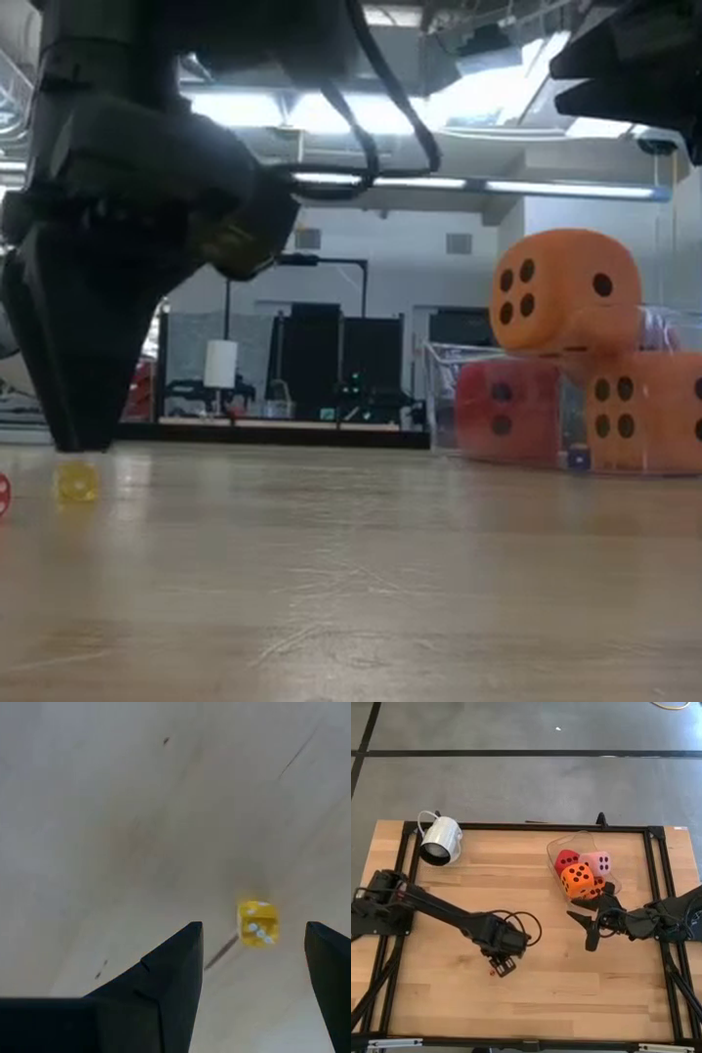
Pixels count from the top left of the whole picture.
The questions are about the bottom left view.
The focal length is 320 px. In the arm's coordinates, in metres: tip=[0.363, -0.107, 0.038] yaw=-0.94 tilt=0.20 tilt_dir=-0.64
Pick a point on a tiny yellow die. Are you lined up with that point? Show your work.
Tiny yellow die: pixel (256, 921)
Going straight down, the gripper lands at: (230, 899)
Offset right in the image ≈ 0.008 m
Offset up in the image ≈ -0.005 m
Image right, in the arm's axes = (cos(yaw), sin(yaw)) = (cos(-0.94), sin(-0.94)) = (0.590, -0.808)
Image up, in the arm's axes = (-sin(yaw), cos(yaw)) = (0.808, 0.590)
Move = offset right · image right + offset up · image up = 0.008 · (0.590, -0.808) + (-0.005) · (0.808, 0.590) = (0.001, -0.009) m
Goal = tip + move = (0.363, -0.107) + (0.001, -0.009) = (0.364, -0.116) m
Length of the move = √(0.001² + (-0.009)²) = 0.009 m
Lined up (within 0.02 m)? 0.009 < 0.02, so yes
